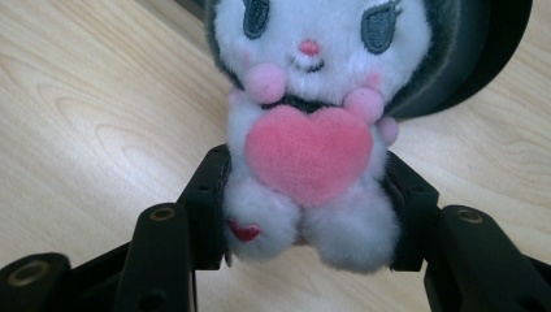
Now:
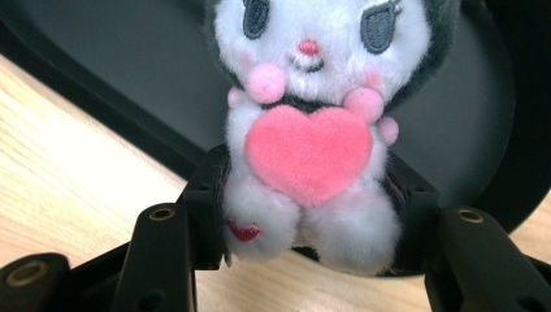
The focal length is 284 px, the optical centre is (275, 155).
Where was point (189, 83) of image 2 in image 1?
out of view
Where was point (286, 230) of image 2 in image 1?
moved
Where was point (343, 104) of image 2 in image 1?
moved
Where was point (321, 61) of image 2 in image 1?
moved
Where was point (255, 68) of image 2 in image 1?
moved
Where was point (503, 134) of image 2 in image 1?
[481, 35]
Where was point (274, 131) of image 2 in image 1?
moved
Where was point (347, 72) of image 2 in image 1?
moved
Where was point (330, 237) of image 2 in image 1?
moved
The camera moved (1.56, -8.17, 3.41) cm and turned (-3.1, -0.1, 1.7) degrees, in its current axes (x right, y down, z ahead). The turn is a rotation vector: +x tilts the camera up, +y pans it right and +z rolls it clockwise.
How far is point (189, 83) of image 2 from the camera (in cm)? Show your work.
In image 1: out of view, so can't triangulate
Depth by eye ≈ 13.8 cm
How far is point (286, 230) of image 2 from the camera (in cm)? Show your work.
In image 1: it moved, so can't triangulate
Depth by eye ≈ 6.9 cm
